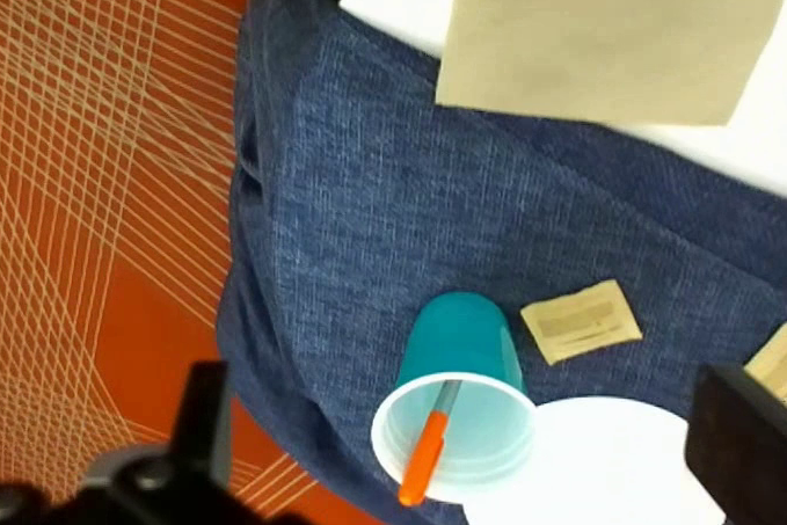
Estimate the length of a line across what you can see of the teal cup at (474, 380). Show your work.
Physical size ≈ 12.7 cm
Opposite edges: (426, 494), (503, 314)
Size in the image = √((503 - 426)² + (494 - 314)²) = 196 px
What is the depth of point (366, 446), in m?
0.642
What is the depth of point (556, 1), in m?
0.450
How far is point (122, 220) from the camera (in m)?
0.875
